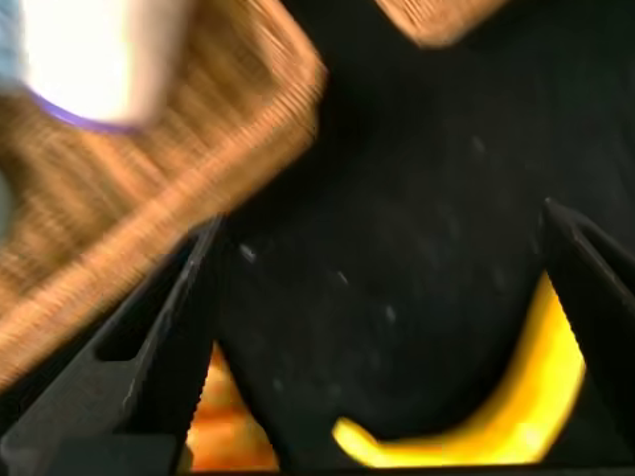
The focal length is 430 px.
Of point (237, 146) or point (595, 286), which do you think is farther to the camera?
point (237, 146)

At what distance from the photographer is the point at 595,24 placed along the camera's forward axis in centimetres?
26.8

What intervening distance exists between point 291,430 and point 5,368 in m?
0.155

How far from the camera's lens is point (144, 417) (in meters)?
0.074

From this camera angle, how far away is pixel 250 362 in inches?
9.99

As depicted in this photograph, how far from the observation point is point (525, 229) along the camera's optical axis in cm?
26.0

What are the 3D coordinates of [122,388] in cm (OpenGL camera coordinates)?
(-3.2, -2.4, -7.2)

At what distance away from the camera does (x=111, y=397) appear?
71 millimetres

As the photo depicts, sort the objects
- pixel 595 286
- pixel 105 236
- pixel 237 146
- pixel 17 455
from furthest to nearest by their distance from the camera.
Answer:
pixel 105 236, pixel 237 146, pixel 595 286, pixel 17 455

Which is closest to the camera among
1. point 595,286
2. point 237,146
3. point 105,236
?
point 595,286

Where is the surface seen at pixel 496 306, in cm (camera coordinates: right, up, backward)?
(11.1, -4.2, -25.6)

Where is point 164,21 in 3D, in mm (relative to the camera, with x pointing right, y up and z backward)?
(-69, 98, -198)

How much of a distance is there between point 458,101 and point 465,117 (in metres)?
0.011

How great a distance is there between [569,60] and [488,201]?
11.1cm

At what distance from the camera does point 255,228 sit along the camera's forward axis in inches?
10.20

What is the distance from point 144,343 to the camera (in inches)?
3.19

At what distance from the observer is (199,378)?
0.333ft

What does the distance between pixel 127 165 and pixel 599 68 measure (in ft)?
0.996

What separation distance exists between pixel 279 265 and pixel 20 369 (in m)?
0.155

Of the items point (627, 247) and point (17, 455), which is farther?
point (627, 247)

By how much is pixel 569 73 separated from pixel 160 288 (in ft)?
0.945

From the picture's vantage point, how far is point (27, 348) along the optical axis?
23.0 cm

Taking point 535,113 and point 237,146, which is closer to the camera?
point 237,146
